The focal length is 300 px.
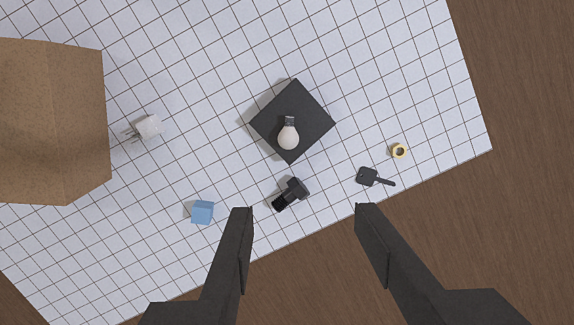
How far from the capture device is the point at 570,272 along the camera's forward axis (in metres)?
1.371

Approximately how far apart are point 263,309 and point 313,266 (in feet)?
1.038

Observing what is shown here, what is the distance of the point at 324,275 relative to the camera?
4.361 ft

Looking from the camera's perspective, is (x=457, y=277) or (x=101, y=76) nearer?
(x=101, y=76)

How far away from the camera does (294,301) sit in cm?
136.1

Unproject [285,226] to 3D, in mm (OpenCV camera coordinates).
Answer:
(-2, 96, 444)

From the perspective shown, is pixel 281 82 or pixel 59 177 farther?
pixel 281 82

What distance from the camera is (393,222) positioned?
127.0 cm

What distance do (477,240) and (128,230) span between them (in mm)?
1405

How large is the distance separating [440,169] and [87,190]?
46.9 centimetres

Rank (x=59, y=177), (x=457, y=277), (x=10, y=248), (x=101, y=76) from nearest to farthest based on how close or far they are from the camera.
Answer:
(x=59, y=177) → (x=101, y=76) → (x=10, y=248) → (x=457, y=277)

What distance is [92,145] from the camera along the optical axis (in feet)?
1.190

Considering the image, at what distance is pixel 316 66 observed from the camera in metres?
0.384

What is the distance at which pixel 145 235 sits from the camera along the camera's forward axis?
44.0 centimetres

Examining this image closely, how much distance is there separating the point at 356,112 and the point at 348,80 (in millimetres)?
44

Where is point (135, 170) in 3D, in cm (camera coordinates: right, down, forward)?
(-21.2, 1.2, 41.3)

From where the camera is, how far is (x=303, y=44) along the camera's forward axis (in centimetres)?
37.6
